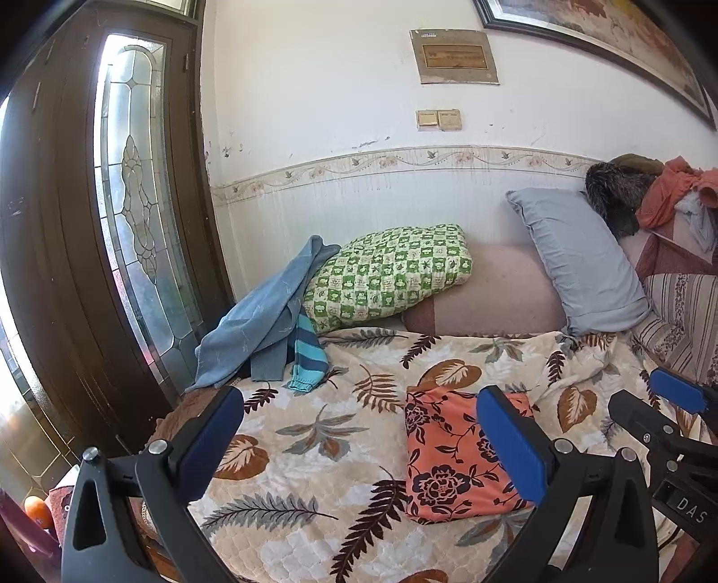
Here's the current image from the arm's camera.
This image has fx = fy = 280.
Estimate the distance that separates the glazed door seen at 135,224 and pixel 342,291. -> about 818 millimetres
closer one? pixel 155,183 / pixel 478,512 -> pixel 478,512
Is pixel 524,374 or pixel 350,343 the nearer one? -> pixel 524,374
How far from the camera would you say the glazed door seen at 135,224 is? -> about 730 millimetres
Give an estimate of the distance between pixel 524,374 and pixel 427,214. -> about 712 millimetres
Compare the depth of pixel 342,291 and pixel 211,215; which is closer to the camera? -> pixel 342,291
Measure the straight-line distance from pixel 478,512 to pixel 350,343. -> about 577 millimetres
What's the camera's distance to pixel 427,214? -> about 1025 millimetres
